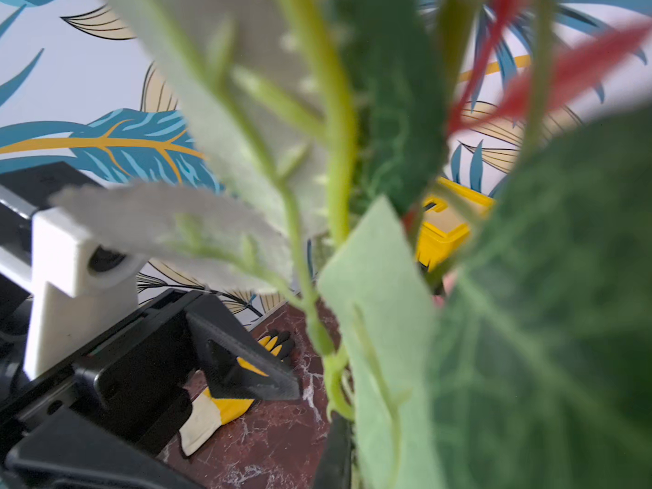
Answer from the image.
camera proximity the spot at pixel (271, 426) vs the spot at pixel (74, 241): the spot at pixel (74, 241)
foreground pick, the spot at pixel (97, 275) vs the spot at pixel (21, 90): the spot at pixel (97, 275)
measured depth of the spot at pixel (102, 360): 16 cm
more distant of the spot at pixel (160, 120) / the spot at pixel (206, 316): the spot at pixel (160, 120)
